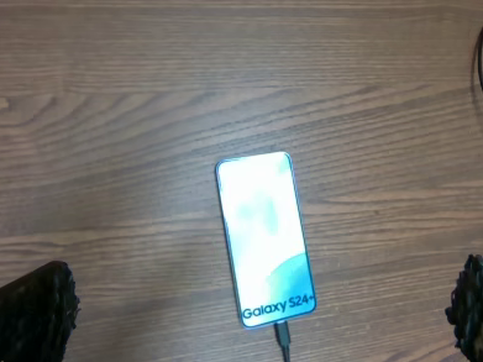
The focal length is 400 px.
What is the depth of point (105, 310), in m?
0.348
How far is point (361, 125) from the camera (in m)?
0.443
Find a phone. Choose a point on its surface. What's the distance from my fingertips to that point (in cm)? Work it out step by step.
Where the fingertips would meet: pixel (267, 285), depth ≈ 9.5 cm
Phone: pixel (261, 209), depth ≈ 38.9 cm
Forward = object depth - fingertip depth = 38.9 - 9.5 = 29.4 cm
Right of the fingertips ≈ -0.9 cm
Down from the fingertips ≈ 3.1 cm
Distance = √(forward² + right² + down²) = √(29.4² + (-0.9)² + 3.1²) = 29.6 cm
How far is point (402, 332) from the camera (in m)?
0.414
